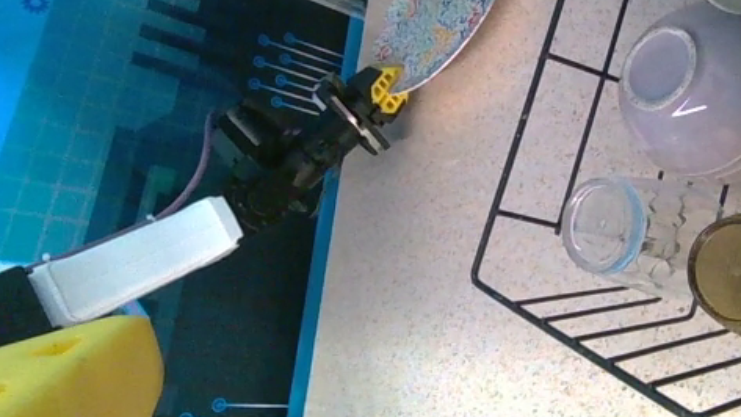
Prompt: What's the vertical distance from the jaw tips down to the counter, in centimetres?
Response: 30.9cm.

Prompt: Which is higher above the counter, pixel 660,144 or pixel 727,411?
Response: Pixel 660,144.

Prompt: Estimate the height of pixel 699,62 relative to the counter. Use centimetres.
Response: 8.6cm.

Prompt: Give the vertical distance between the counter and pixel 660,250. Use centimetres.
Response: 7.5cm.

